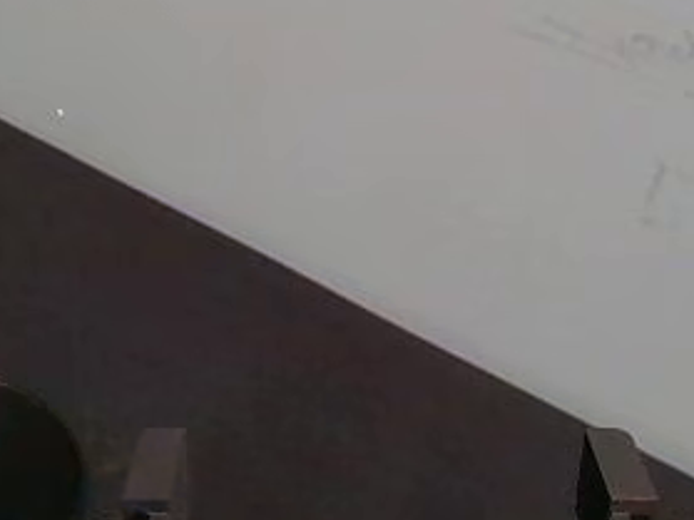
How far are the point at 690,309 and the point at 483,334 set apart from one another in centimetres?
8.5

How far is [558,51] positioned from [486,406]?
0.483 feet

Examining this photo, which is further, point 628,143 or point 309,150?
point 309,150

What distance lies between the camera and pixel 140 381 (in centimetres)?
35.3

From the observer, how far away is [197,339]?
1.255ft

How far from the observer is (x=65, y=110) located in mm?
443

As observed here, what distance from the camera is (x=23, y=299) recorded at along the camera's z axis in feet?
1.20

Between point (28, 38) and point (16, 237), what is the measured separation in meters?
0.10

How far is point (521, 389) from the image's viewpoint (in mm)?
425

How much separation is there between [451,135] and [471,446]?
0.12 metres

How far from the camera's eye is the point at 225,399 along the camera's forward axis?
0.36 metres

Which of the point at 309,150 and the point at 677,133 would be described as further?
the point at 309,150

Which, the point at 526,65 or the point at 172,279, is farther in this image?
the point at 172,279

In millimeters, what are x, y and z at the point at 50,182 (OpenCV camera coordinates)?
(-131, -34, 432)

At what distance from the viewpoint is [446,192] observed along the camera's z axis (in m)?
0.40

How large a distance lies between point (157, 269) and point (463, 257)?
127mm

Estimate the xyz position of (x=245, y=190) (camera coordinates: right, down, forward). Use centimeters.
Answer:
(-4.5, -3.1, 43.1)

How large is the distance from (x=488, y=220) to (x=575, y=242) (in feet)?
0.12

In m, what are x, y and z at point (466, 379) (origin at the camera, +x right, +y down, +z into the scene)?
(0.050, 0.049, 0.418)

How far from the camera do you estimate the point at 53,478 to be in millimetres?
259

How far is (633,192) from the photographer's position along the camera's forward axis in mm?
376
